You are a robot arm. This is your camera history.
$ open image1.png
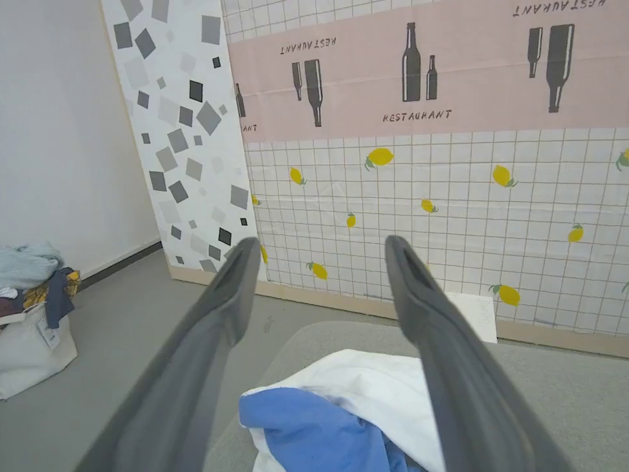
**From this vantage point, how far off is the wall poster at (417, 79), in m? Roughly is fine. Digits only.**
0.80

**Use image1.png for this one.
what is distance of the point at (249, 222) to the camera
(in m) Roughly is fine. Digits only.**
1.19

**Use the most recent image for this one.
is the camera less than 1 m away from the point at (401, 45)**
yes

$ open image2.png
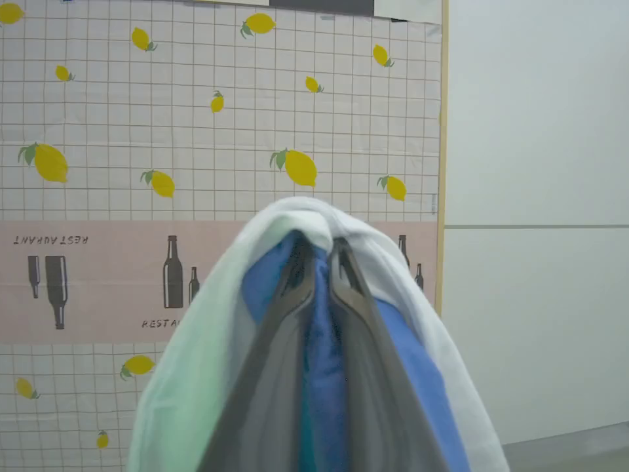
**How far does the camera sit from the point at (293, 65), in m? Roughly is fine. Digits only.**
0.76

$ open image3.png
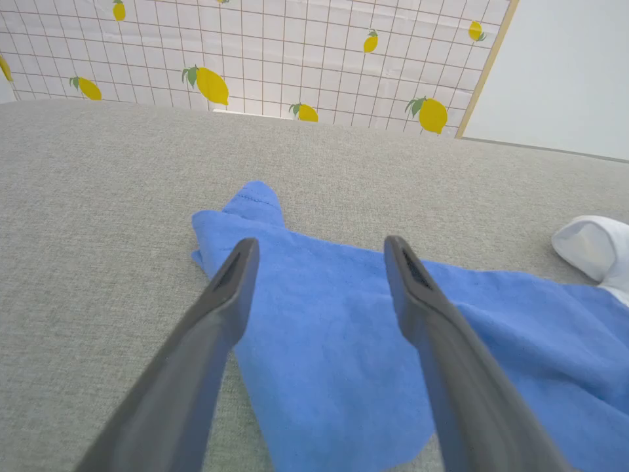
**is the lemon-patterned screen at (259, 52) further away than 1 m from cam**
no

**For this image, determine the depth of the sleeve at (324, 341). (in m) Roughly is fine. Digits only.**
0.16

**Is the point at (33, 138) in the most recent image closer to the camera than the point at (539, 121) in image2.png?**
yes

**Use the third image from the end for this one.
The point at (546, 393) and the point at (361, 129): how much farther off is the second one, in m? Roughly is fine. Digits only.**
0.51

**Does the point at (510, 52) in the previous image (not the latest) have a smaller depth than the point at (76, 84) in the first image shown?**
yes

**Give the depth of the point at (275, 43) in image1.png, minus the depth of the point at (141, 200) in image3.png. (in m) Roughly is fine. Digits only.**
0.67

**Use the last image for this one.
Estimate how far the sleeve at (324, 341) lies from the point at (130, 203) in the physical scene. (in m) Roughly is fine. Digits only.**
0.17

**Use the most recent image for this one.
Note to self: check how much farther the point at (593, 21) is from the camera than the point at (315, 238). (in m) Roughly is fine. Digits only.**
0.63

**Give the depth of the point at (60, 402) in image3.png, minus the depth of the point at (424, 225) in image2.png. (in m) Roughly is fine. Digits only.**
-0.72

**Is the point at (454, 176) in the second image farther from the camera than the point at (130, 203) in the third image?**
yes

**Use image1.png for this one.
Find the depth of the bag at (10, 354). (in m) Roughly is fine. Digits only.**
0.90

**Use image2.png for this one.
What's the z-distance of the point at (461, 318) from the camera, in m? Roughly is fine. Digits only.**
0.89

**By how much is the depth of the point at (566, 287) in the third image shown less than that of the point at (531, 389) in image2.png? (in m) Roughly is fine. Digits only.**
0.82

